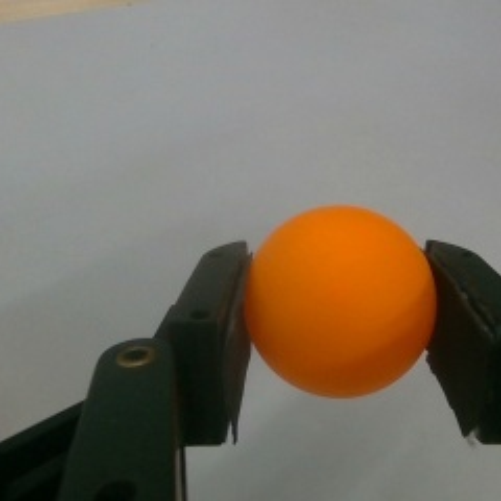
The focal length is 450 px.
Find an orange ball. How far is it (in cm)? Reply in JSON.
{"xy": [339, 301], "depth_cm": 7.2}
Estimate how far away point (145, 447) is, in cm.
5.2
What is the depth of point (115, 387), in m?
0.061
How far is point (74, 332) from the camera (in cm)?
18.0
